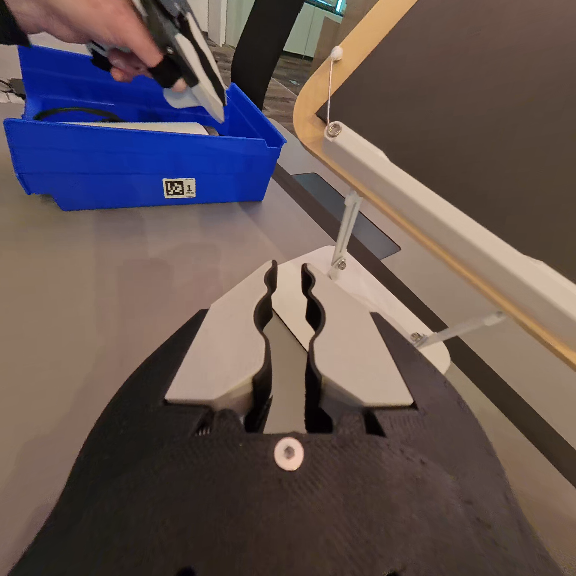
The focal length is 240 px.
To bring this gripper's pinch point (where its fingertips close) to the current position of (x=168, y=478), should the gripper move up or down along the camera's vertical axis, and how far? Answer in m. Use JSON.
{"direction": "down", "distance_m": 0.051}

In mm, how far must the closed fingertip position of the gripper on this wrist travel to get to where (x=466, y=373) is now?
291

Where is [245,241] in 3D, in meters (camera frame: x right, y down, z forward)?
(-0.060, -0.066, 0.342)

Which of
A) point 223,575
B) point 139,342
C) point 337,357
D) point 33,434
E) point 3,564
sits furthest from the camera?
point 139,342

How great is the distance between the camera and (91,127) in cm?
22.9

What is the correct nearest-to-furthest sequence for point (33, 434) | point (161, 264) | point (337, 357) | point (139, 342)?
point (337, 357) < point (33, 434) < point (139, 342) < point (161, 264)

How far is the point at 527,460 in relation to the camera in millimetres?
251

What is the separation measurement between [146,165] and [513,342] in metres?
0.557

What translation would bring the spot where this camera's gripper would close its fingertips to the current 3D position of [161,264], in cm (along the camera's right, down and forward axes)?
(-14.8, -1.2, 12.8)

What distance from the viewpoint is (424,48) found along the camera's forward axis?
0.577 feet

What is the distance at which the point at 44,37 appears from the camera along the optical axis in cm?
61.1

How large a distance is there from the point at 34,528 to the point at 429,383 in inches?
9.25

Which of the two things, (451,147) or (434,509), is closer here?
(434,509)

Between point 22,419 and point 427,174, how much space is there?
0.327m

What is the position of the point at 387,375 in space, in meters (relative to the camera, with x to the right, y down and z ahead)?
(0.029, 0.025, 0.071)

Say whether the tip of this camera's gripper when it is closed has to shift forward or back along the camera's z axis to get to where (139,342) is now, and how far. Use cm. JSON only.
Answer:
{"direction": "forward", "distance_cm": 7.0}

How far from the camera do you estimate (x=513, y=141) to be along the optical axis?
0.483 ft

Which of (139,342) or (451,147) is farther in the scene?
(139,342)

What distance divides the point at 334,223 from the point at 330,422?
321 millimetres

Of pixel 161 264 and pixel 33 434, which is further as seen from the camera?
pixel 161 264

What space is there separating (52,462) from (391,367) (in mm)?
229

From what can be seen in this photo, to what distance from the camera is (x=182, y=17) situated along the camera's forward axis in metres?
0.271

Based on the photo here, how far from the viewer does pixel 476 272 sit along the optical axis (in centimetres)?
14.4

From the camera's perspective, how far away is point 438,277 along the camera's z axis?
41.1 centimetres

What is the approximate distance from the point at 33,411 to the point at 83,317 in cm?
7.9

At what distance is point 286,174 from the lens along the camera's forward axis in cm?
49.3

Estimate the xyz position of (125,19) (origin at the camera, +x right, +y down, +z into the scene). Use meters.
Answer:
(-0.155, -0.256, 0.230)
